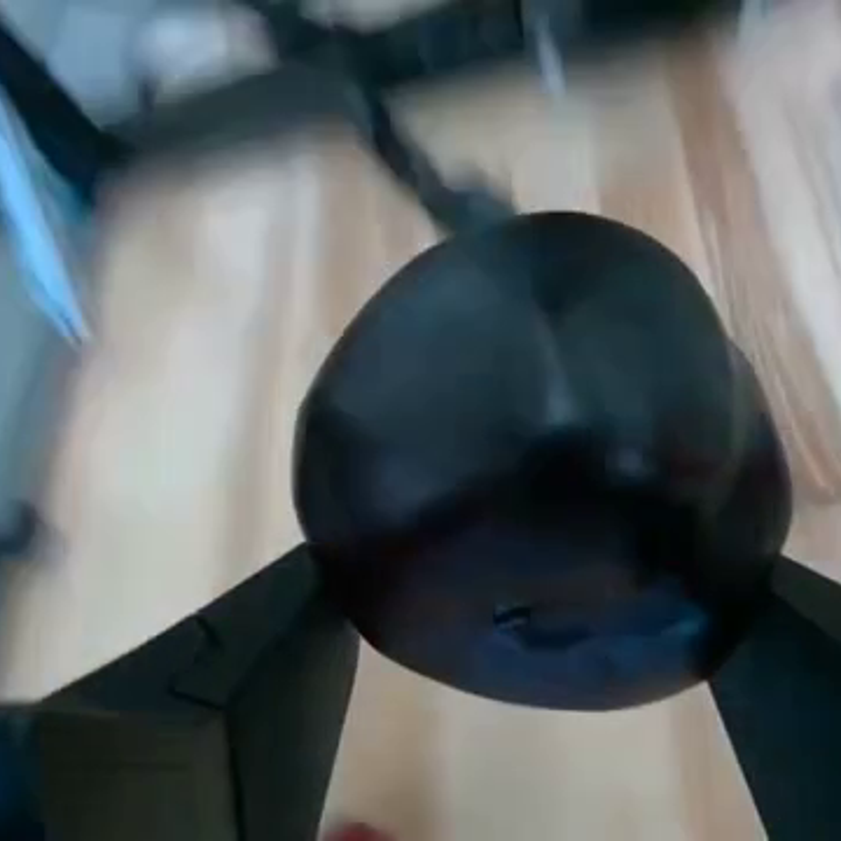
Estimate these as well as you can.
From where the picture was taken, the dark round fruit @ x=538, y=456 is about 2.7 in away.
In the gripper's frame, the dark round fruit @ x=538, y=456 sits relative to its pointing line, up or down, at 1.1 in up.
